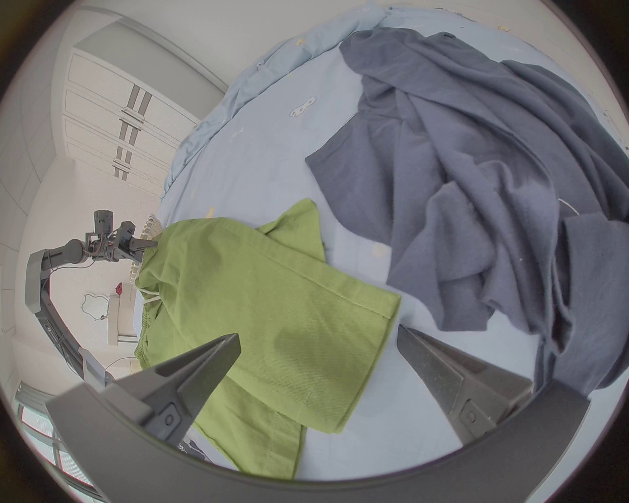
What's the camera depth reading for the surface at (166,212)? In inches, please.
About 23.9 inches.
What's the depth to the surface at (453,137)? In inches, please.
About 2.8 inches.
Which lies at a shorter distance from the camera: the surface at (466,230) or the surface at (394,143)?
The surface at (466,230).
